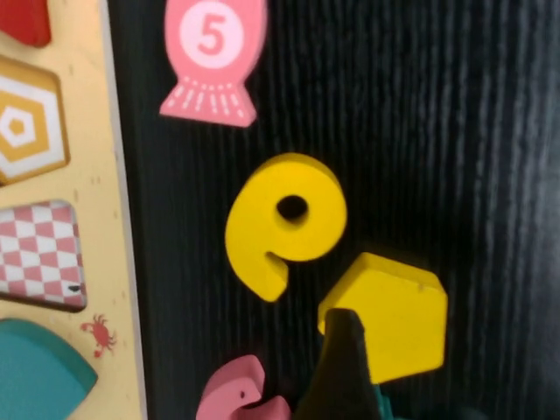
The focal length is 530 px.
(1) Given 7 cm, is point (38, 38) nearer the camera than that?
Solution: No.
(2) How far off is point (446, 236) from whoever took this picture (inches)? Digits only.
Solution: 5.5
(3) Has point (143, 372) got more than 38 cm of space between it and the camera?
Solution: No.
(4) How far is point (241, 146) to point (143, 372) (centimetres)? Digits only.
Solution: 7.5
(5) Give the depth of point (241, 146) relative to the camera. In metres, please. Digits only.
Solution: 0.137
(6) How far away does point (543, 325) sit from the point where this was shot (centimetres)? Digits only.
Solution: 14.3
